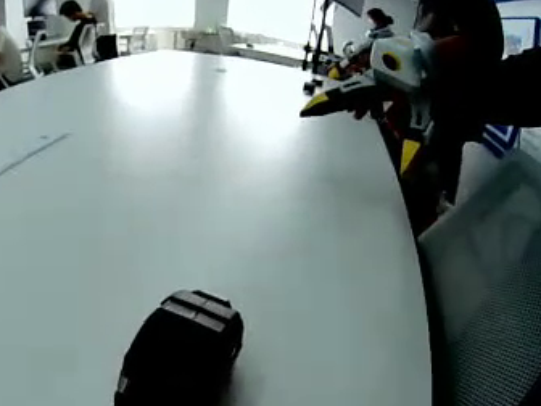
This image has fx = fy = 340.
[request] Which lies at a shorter distance from the camera: the point at <258, 350> or the point at <351, 79>?
a: the point at <258, 350> b: the point at <351, 79>
[reply] a
[request] Please report the distance between the lens and the point at <139, 239>.
a: 57.0 cm b: 31.8 cm
[reply] b
[request] closest to cam between the point at <464, 358> and the point at <353, 205>?
a: the point at <353, 205> b: the point at <464, 358>
[reply] b
[request] how far away is the point at <363, 247> from the camera in this shot
a: 71.5 cm b: 129.7 cm c: 21.7 cm d: 39.4 cm
[reply] d
[request] How far is the point at <258, 350> to the point at <293, 39>?
a: 570.8 cm b: 344.6 cm
[reply] a
[request] Estimate depth: the point at <293, 39>.
a: 249.1 cm b: 1077.6 cm c: 518.1 cm
[reply] c
